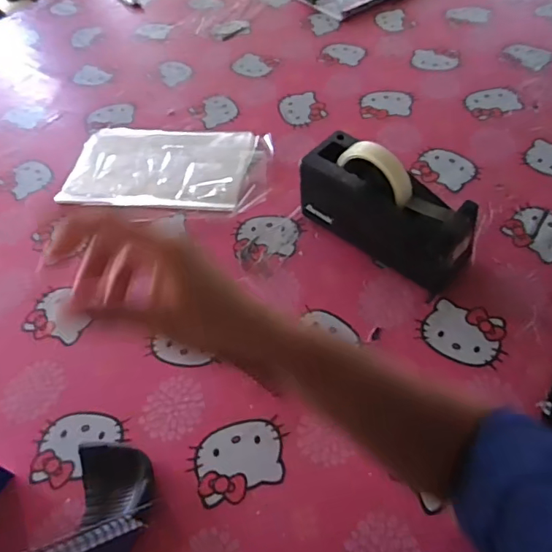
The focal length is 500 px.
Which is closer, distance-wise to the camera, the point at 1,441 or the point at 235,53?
the point at 1,441

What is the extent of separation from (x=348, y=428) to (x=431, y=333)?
235 millimetres

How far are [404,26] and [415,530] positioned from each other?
0.851m

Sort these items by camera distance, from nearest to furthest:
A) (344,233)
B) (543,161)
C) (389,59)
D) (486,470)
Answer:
1. (486,470)
2. (344,233)
3. (543,161)
4. (389,59)

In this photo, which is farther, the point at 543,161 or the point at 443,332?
the point at 543,161

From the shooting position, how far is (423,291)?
1.854 ft

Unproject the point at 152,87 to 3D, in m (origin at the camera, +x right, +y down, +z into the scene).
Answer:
(-0.213, -0.324, 0.863)

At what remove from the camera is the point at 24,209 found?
27.38 inches

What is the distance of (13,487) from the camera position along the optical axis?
1.539 ft

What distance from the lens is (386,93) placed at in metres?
0.796

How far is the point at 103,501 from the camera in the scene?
45.0cm

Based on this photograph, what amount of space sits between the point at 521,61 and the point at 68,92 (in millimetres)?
767

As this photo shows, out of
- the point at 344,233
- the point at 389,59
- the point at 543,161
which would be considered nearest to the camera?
the point at 344,233

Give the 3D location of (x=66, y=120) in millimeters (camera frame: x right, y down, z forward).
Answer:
(-344, -254, 820)

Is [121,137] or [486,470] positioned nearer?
[486,470]

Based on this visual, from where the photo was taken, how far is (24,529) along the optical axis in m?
0.447

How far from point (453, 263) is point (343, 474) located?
249 millimetres

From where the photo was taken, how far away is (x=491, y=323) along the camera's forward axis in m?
0.537

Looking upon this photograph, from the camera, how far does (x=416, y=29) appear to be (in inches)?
35.95

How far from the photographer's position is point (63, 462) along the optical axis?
48.2cm

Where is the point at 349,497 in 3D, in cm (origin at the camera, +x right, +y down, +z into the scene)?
(6.5, 19.6, 44.4)

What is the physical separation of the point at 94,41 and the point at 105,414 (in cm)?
78.2

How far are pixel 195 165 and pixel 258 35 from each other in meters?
0.382
